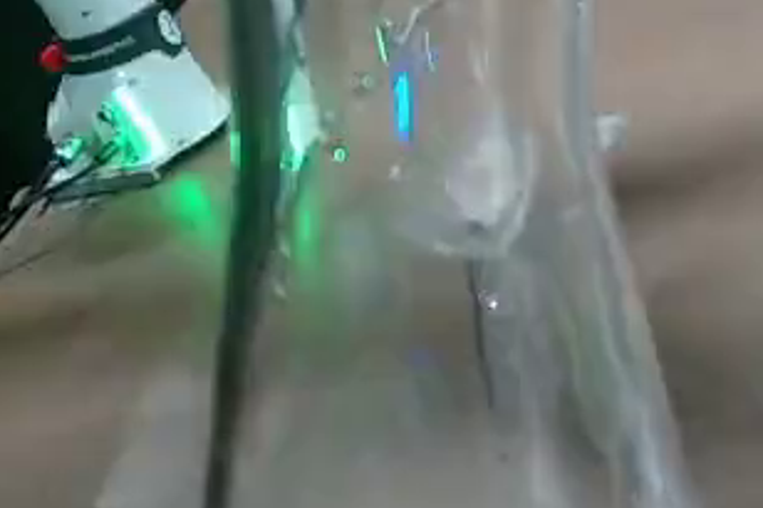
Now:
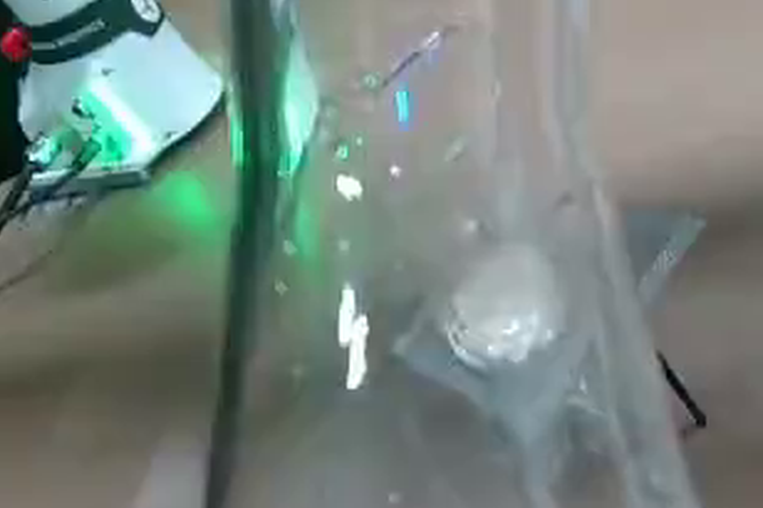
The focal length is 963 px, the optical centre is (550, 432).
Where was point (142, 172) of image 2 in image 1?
[154, 173]
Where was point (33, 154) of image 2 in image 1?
[58, 151]
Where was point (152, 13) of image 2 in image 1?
[175, 37]
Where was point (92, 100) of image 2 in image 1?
[116, 106]
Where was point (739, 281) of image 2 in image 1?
[669, 217]
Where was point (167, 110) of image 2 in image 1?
[180, 121]
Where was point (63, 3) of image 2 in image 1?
[99, 21]
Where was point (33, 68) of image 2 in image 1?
[66, 79]
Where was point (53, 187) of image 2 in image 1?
[73, 182]
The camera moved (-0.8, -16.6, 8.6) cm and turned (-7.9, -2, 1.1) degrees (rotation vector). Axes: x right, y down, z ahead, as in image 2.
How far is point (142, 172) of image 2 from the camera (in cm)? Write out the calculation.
Match in image 1: (154, 173)
Lens distortion: small
With the camera's turn undone = (154, 173) rotated by (7.9, 2, -1.1) degrees = (169, 37)
Parallax in y = 37 - 172 = -135 px
Pixels from centre = 37 - 432 = -395 px
Depth = (focal length · move down - pixels from centre · move ahead) / parallax = (963 · (-16.6) - (-395) · 8.6) / (-135) = (-15985.8 - (-3397)) / (-135) = -12588.8 / (-135) = 93.3 cm
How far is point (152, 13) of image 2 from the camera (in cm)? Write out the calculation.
Match in image 1: (175, 37)
Lens distortion: small
With the camera's turn undone = (175, 37) rotated by (7.9, 2, -1.1) degrees = (180, -114)
Parallax in y = -114 - 13 = -127 px
Pixels from centre = -114 - 432 = -546 px
Depth = (focal length · move down - pixels from centre · move ahead) / parallax = (963 · (-16.6) - (-546) · 8.6) / (-127) = (-15985.8 - (-4695.6)) / (-127) = -11290.2 / (-127) = 88.9 cm
